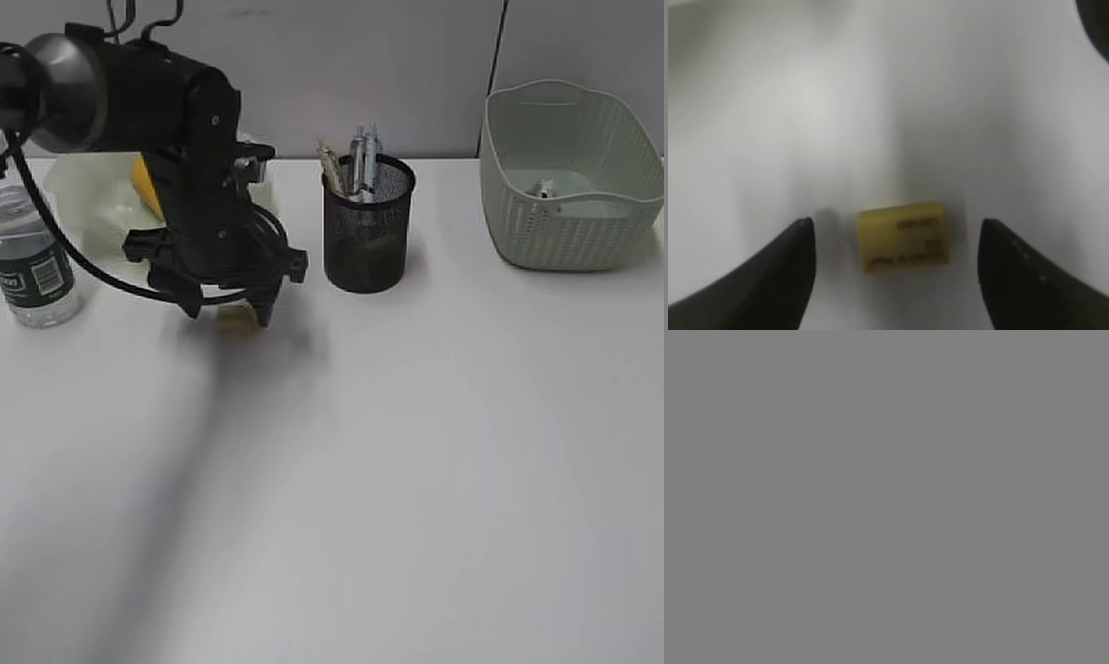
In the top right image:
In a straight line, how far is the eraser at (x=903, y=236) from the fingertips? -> That's about 0.004 m.
